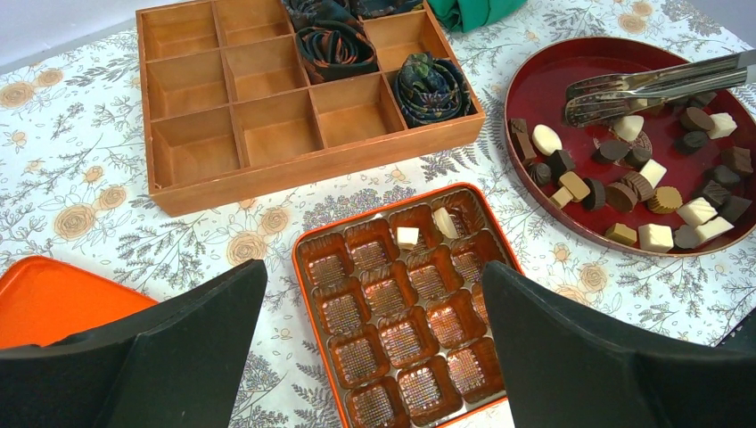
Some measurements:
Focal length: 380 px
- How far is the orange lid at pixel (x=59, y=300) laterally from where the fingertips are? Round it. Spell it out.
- Thirty centimetres to the left
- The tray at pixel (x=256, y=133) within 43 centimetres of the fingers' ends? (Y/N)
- Y
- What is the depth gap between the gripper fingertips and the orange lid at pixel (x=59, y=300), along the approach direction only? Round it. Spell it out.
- Nine centimetres
